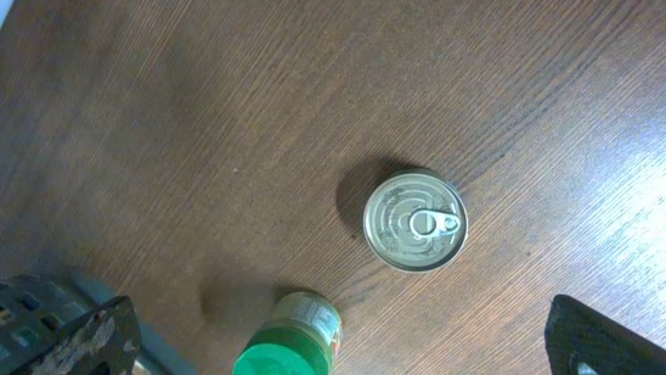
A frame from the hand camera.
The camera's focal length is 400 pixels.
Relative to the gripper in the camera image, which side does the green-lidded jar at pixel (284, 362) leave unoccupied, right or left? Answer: right
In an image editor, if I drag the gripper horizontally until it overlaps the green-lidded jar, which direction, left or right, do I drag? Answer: left
